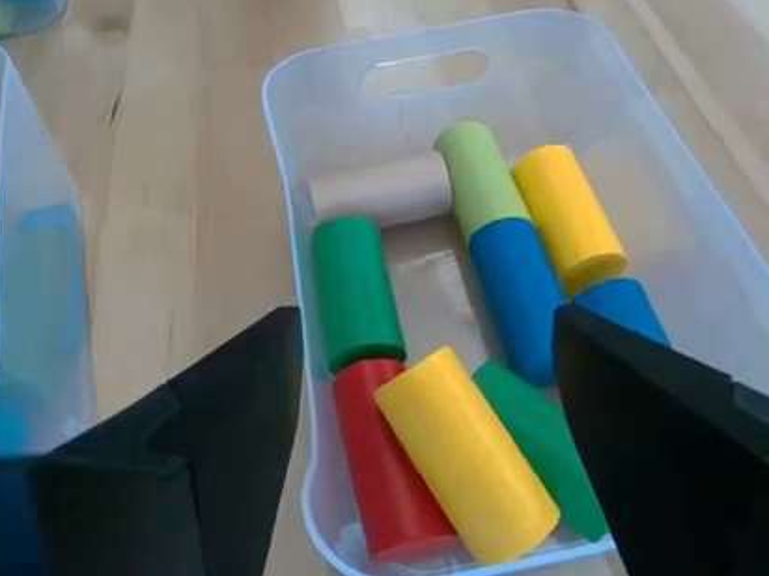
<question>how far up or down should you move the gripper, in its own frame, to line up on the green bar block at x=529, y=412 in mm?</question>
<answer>down by 66</answer>
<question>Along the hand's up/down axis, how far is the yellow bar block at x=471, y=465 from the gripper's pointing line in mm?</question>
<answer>down by 66</answer>
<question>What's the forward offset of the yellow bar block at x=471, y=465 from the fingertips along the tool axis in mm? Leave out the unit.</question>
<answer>48</answer>
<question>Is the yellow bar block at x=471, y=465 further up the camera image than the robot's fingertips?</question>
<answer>no</answer>
